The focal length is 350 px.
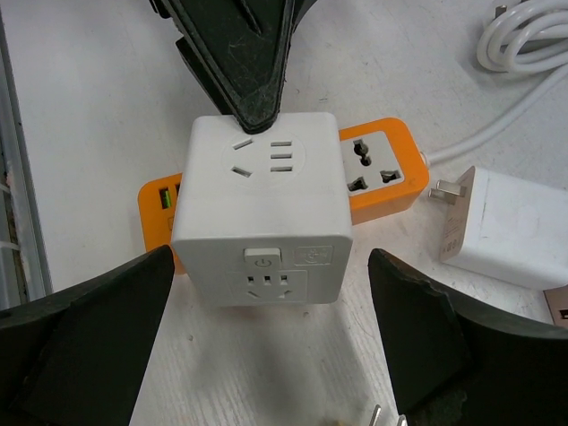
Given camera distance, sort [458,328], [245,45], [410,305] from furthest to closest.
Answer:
[245,45] > [410,305] > [458,328]

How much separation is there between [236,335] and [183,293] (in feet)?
0.13

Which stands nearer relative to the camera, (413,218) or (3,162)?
(413,218)

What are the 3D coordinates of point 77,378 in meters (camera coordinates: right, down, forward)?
(-0.050, 0.040, 0.083)

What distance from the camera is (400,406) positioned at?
111mm

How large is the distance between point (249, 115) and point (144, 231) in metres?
0.09

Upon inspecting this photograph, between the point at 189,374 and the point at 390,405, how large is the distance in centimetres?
10.9

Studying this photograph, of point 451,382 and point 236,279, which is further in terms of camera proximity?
point 236,279

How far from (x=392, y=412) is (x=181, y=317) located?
12.6 centimetres

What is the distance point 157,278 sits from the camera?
0.441ft

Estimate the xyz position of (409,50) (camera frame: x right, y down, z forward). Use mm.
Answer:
(93, -120, 260)

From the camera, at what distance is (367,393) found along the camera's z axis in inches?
7.28

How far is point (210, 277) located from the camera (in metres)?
0.13

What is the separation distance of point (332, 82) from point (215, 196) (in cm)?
16.9

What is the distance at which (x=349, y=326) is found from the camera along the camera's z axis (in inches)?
7.74

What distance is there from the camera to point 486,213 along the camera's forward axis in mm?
184

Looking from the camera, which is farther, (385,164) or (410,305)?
(385,164)

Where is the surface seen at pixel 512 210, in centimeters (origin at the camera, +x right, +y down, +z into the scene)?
(12.1, -0.1, 18.4)

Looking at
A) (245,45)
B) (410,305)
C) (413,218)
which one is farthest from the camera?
(413,218)

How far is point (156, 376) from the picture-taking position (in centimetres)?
19.1

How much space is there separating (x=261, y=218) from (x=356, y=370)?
0.398 ft

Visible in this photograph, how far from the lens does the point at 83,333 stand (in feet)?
0.28

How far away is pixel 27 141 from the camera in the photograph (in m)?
0.24
